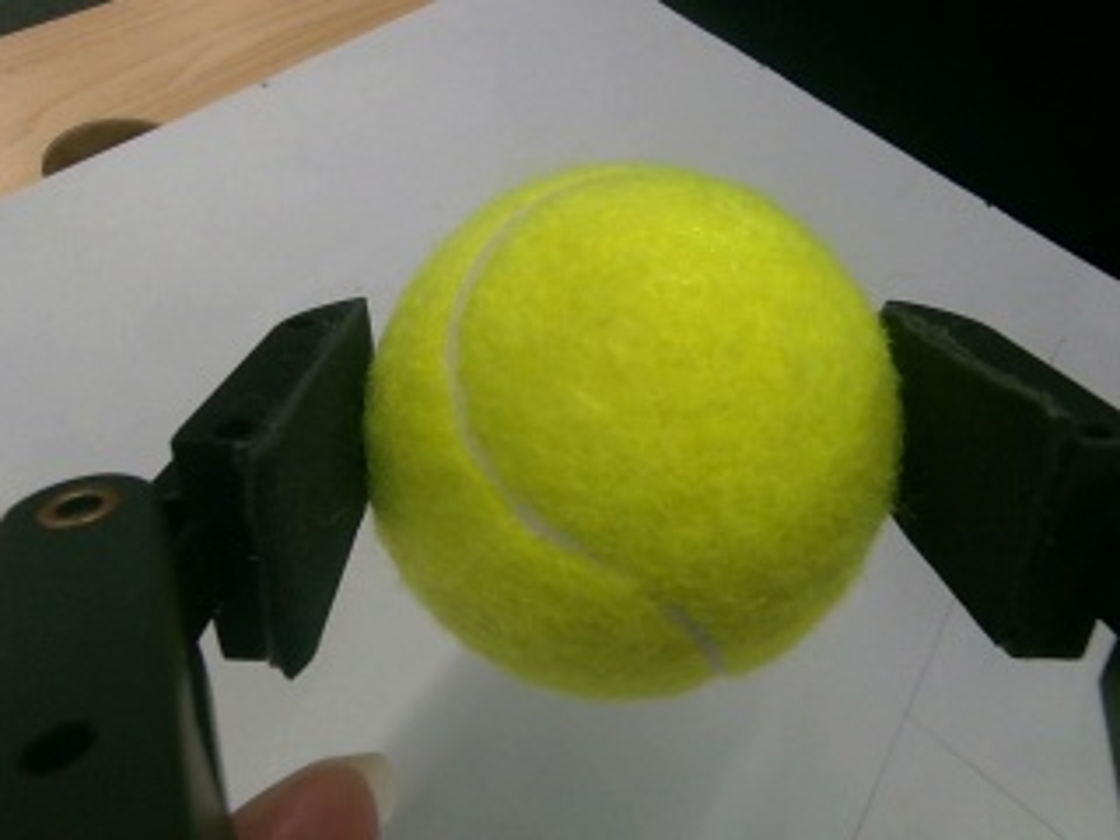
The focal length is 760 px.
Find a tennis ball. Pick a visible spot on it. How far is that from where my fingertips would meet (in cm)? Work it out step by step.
Where the fingertips would meet: at (607, 386), depth: about 10.8 cm
Tennis ball: at (631, 390), depth: about 8.6 cm
Ahead = object depth - fingertip depth = 8.6 - 10.8 = -2.2 cm
Right of the fingertips: about 0.2 cm
Down from the fingertips: about 0.1 cm
Straight-line distance = sqrt(ahead^2 + right^2 + down^2) = sqrt((-2.2)^2 + 0.2^2 + 0.1^2) = 2.2 cm
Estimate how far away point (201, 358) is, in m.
0.216
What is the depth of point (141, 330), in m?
0.217
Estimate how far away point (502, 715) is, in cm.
18.1
